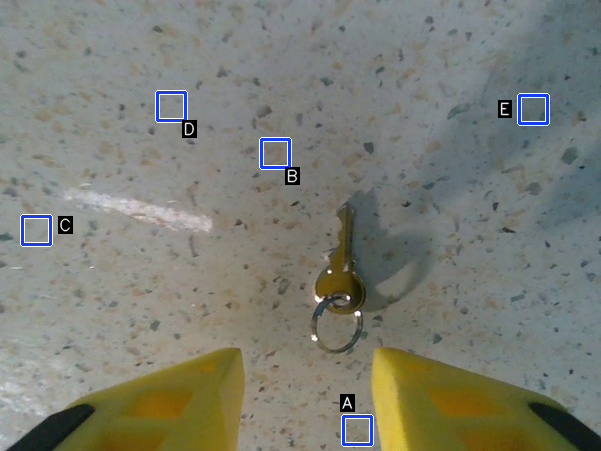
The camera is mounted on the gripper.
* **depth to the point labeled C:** 10.1 cm
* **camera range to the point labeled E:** 8.2 cm
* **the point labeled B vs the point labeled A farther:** The point labeled A
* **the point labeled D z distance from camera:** 8.7 cm
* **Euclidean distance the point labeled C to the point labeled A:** 11.5 cm
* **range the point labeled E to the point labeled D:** 8.3 cm
